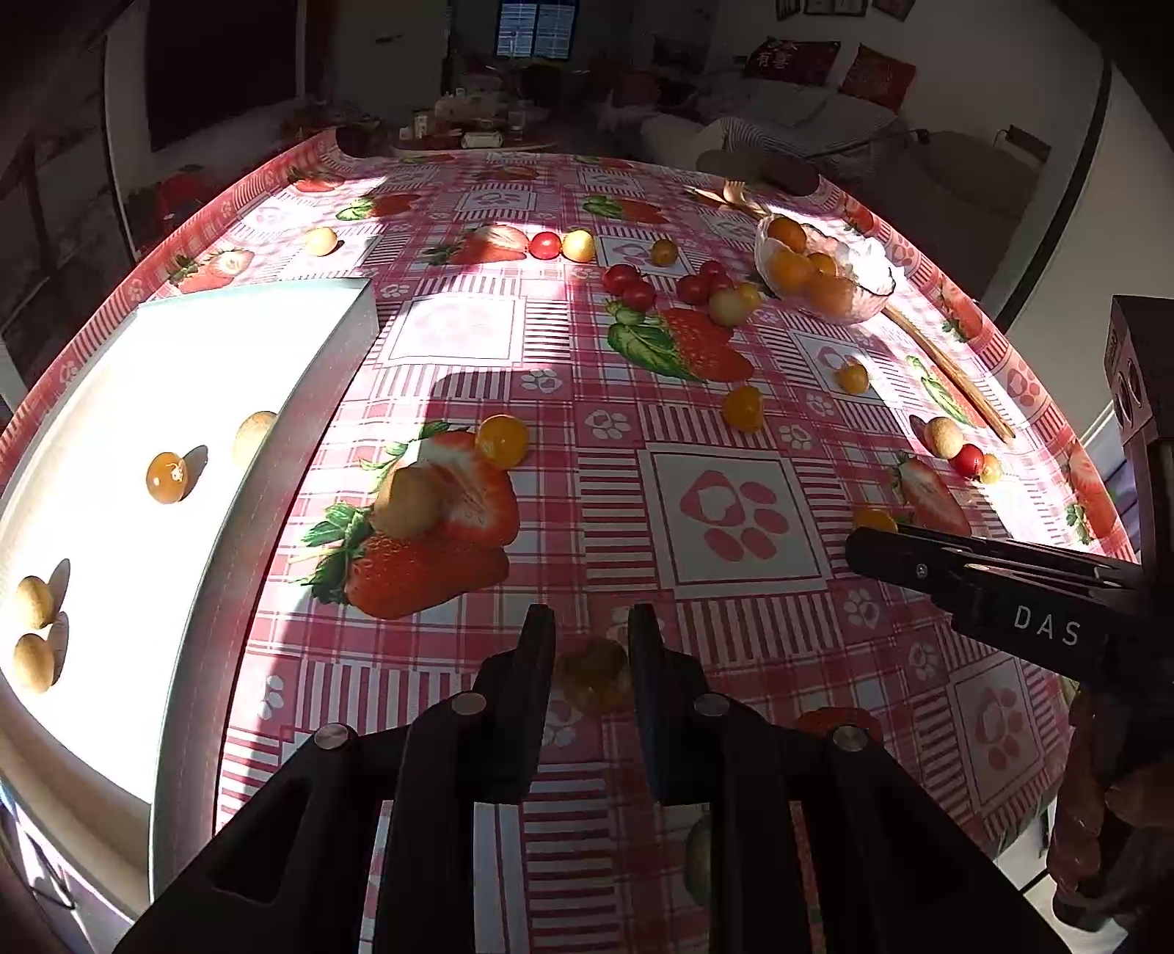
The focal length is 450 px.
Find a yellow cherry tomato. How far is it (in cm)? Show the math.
Position in the image: (503, 439)
Endpoints: (485, 420), (523, 458)
Size in pixels = sqrt((523 - 485)**2 + (458 - 420)**2) = 54 px
Actual size ~ 2.0 cm
Distance = focal length * actual size / size in pixels = 450 * 2.0 / 54 = 16.7 cm
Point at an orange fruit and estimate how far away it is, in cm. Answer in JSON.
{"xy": [792, 273], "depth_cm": 27.1}
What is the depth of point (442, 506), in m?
0.15
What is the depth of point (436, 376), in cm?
20.1
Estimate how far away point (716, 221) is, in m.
0.41
